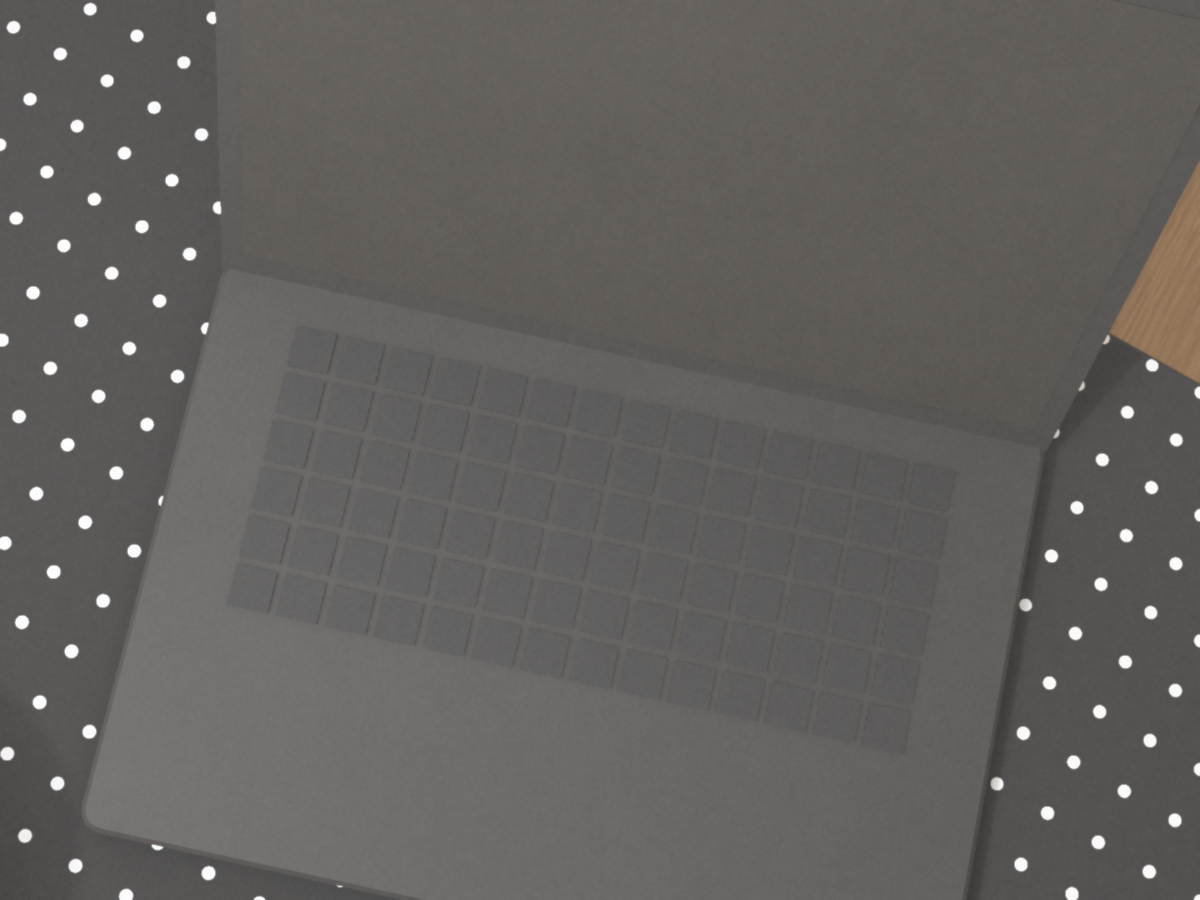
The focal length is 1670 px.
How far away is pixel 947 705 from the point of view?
0.640 m

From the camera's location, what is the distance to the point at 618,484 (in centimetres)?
64.7

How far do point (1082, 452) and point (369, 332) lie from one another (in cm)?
28.7

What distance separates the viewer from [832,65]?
54.5 cm

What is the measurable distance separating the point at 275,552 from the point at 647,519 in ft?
0.469

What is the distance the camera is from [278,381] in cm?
64.9

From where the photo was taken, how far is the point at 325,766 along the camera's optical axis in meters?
0.627

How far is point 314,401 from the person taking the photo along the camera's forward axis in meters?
0.647

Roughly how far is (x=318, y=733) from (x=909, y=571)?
23.4cm

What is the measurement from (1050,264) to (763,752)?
8.24 inches

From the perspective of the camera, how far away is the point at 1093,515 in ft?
2.183

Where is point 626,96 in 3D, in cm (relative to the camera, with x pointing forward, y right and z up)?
(56.6, 0.9, 12.0)

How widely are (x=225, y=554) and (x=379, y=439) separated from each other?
0.239 ft

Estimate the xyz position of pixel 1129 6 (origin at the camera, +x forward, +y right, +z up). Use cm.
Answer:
(51.3, 16.2, 13.6)

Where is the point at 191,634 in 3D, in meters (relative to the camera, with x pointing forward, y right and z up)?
(0.633, -0.155, -0.070)

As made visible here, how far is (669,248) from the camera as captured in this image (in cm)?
61.2

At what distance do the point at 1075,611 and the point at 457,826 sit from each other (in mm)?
255

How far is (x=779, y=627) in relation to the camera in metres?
0.642
